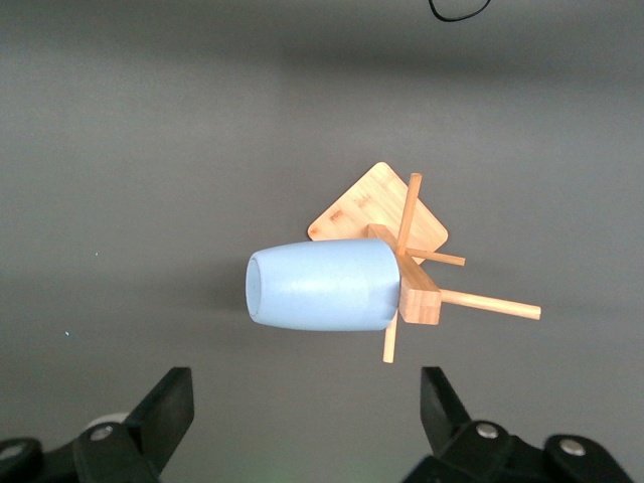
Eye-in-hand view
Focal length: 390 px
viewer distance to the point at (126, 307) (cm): 65
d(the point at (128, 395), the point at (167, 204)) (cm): 35
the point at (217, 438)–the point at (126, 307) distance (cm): 28
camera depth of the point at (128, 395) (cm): 68
